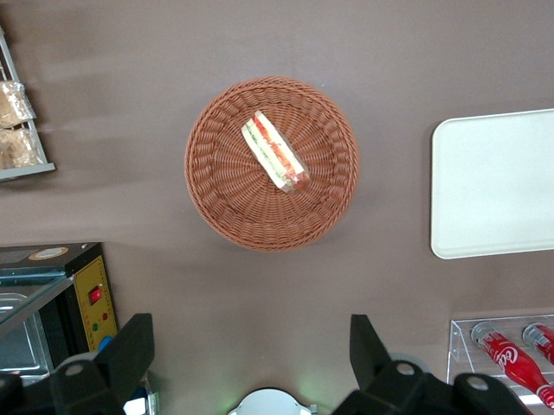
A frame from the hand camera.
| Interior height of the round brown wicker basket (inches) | 1.9 |
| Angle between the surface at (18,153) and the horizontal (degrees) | 17 |
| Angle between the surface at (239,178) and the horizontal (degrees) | 1 |
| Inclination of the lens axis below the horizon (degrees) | 76 |
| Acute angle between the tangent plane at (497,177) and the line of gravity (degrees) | 90 |
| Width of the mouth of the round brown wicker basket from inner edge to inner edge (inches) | 10.8 |
